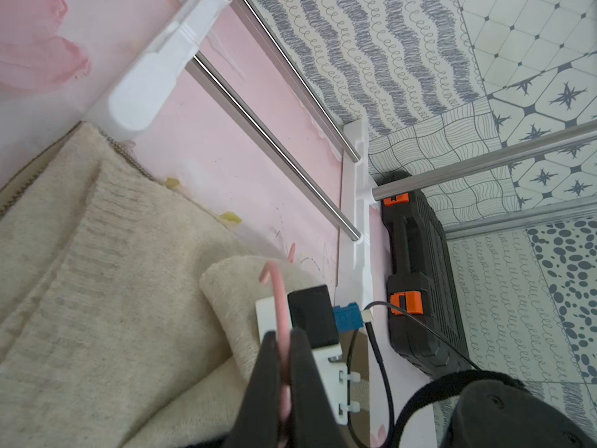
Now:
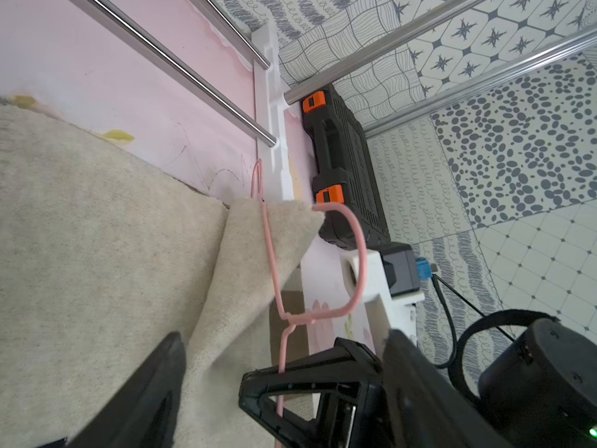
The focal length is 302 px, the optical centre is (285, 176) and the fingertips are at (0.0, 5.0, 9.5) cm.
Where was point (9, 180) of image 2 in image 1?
[129, 249]
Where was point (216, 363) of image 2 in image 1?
out of view
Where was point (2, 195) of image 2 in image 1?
[122, 262]
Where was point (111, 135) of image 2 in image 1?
[225, 216]
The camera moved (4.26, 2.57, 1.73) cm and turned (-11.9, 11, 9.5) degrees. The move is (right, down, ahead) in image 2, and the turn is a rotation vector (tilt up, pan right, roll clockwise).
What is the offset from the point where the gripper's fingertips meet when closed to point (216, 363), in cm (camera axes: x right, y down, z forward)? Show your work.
Match in image 1: out of view, so can't triangulate
Estimated depth ≈ 25.7 cm
Right of the camera ≈ -5.9 cm
Down from the camera ≈ 14.9 cm
Offset = (right, down, depth) - fingertips = (-5.9, 14.9, 25.7) - (0.0, 5.0, 9.5) = (-5.9, 9.9, 16.2) cm
Between the fingers? no
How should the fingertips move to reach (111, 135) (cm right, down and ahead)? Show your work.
Match in image 1: (225, 216)
Lens distortion: small
Without the rotation = (225, 216) rotated by (11.9, -11, -9.5) degrees = (165, 168)
Shift in x = 165 - 111 = 54 px
Pixels from centre = 165 - 285 = -120 px
Depth = (focal length · move right - pixels from centre · move ahead) / shift = (302 · 4.26 - (-120) · 1.73) / 54 = (1286.52 - (-207.6)) / 54 = 1494.12 / 54 = 27.7 cm
Right of the camera ≈ -15.9 cm
Down from the camera ≈ -3.5 cm
Offset = (right, down, depth) - fingertips = (-15.9, -3.5, 27.7) - (0.0, 5.0, 9.5) = (-15.9, -8.5, 18.2) cm
Between the fingers? no
